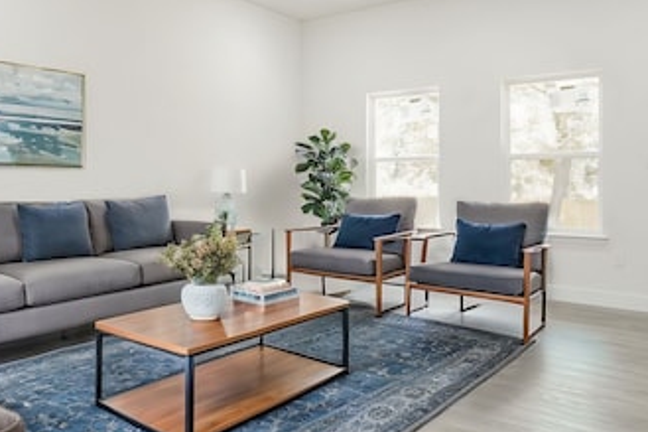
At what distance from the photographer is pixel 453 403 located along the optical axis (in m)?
2.92

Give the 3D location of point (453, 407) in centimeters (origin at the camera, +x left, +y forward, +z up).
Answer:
(-62, 288, -91)

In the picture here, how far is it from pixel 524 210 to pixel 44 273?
11.5 feet

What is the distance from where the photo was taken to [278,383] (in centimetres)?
300

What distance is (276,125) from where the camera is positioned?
21.5 ft

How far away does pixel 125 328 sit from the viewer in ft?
8.62

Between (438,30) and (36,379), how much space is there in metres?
4.81

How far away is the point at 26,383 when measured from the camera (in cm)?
296

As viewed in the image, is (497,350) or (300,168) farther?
(300,168)

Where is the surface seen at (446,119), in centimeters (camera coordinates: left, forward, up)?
(-122, 585, 100)

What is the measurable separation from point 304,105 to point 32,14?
3.43 meters

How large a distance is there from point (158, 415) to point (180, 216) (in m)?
3.04

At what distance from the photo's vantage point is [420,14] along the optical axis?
5.96 m

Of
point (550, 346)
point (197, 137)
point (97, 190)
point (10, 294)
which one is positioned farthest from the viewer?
point (197, 137)

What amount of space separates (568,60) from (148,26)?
3778 millimetres

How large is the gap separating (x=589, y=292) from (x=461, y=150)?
5.63 ft

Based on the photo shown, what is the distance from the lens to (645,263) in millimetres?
4932

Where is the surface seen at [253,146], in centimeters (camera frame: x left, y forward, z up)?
(80, 623, 78)

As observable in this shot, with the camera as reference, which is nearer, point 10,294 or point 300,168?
point 10,294

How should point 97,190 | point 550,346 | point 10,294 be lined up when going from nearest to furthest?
point 10,294, point 550,346, point 97,190

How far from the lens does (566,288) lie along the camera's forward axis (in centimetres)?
526

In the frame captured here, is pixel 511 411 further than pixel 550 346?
No

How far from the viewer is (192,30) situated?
541 centimetres
